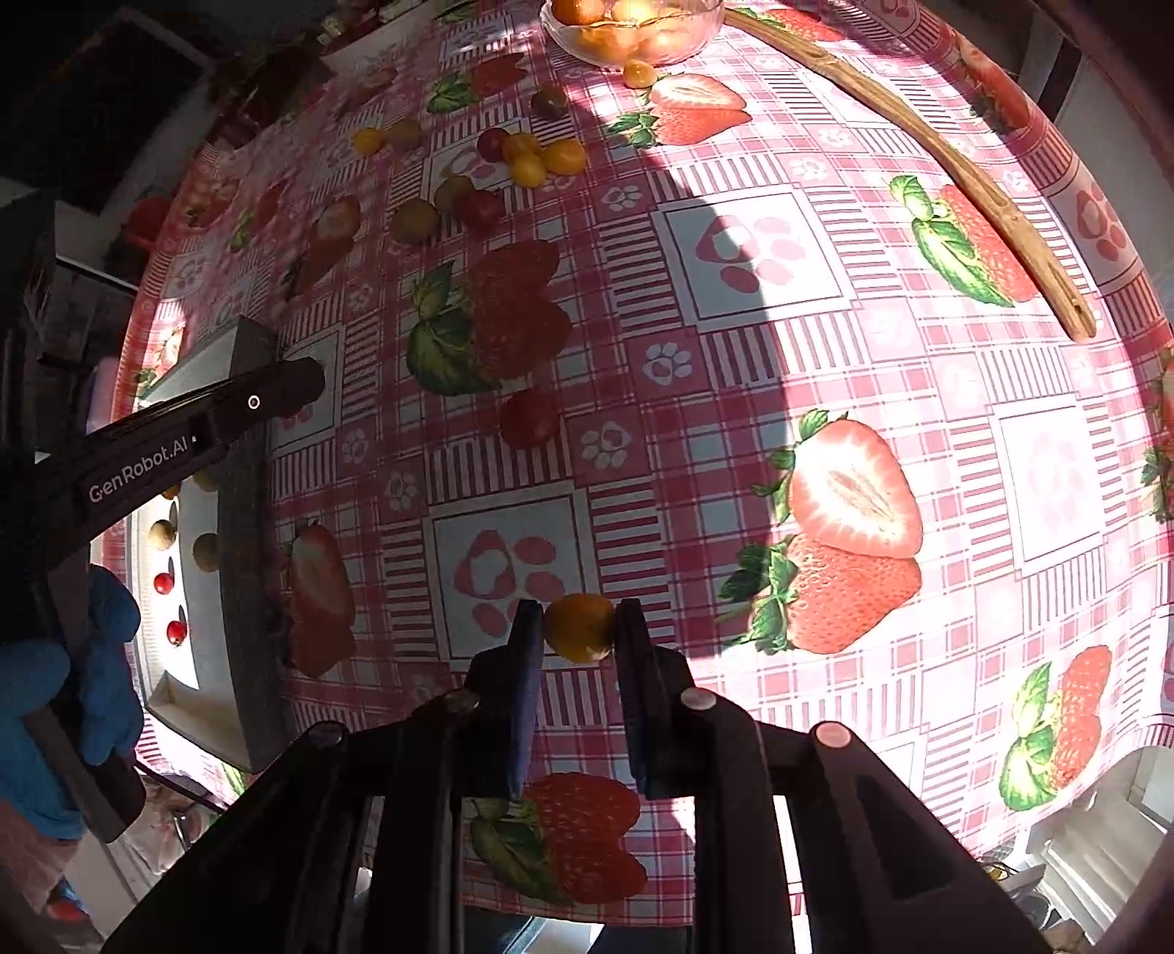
The small red tomato at [532, 412] less wide than 1 cm?
No
How far away does the round yellow fruit at [577, 624] sit from the point where this was shot in cm? Round it. Tell me briefly.
Estimated at 11 cm.
Estimate how far from the lens the yellow cherry tomato at [564, 157] is. In cm, please. Round it. Answer in a sentence.
The camera is 18 cm from the yellow cherry tomato at [564, 157].
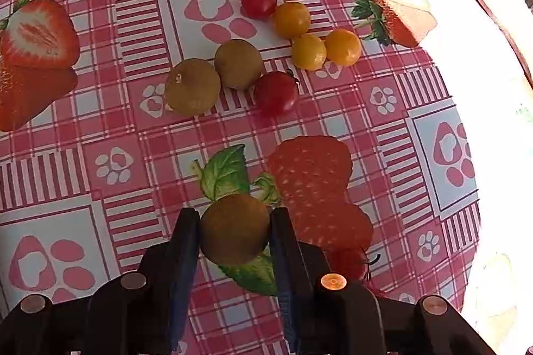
How far away does the orange fruit at [290, 19] sit from the point where this was shot in cm? Round it. Tell me briefly.
Estimated at 18 cm.
Estimate how far from the lens the brown-yellow round fruit at [235, 222] is. In cm, please. Round it. Answer in a sentence.
The camera is 11 cm from the brown-yellow round fruit at [235, 222].
